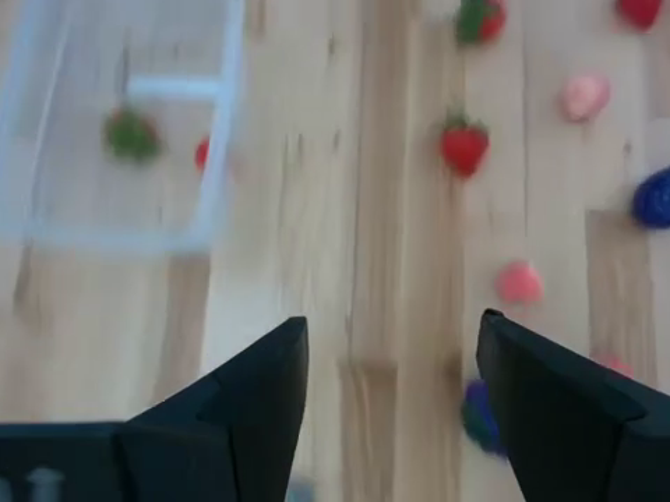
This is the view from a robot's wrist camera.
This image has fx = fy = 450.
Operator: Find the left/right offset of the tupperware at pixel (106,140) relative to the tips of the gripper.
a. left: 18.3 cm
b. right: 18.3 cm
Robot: a. left: 18.3 cm
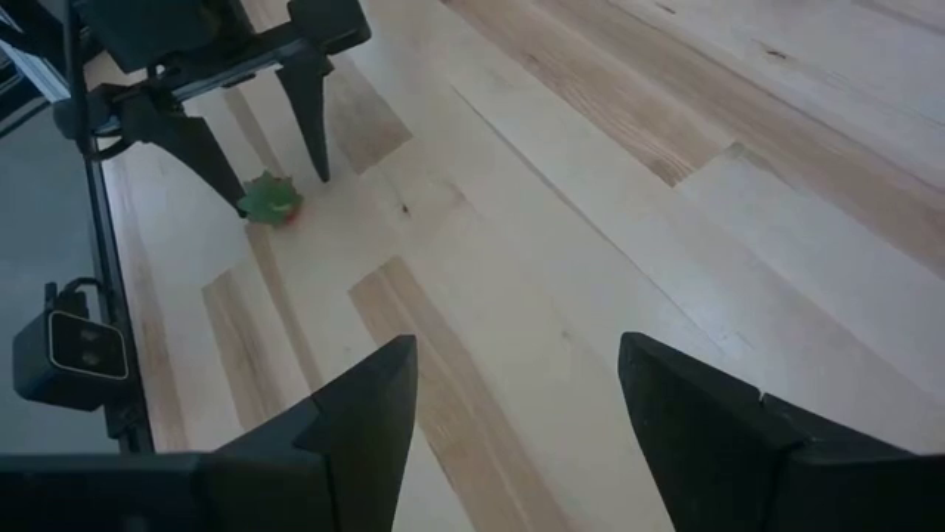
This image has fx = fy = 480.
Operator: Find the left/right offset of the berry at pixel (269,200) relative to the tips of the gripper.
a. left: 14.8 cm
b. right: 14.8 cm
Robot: a. left: 14.8 cm
